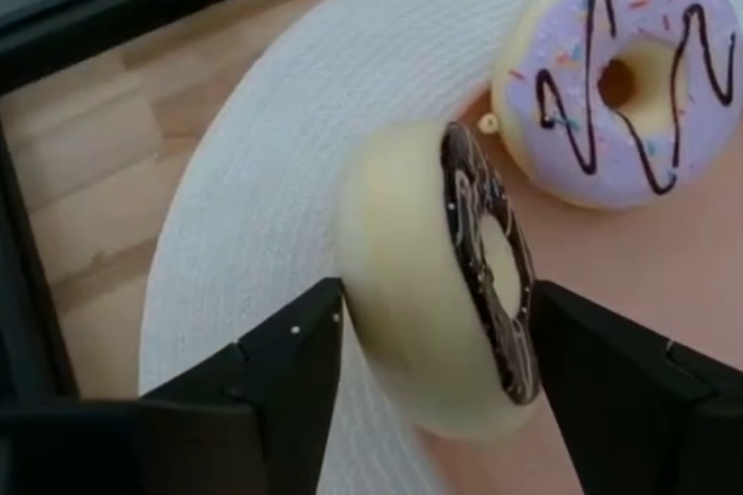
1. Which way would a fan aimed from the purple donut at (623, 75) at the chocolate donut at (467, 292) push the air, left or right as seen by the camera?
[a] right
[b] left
[b] left
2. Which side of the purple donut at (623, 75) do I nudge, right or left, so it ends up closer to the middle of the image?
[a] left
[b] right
[b] right
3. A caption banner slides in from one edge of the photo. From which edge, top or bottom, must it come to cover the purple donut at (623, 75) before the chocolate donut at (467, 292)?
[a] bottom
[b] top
[b] top
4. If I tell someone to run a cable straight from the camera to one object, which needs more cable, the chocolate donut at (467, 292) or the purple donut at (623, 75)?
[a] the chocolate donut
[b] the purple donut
[b] the purple donut
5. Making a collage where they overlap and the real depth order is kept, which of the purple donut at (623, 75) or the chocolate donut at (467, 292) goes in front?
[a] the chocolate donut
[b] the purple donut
[a] the chocolate donut
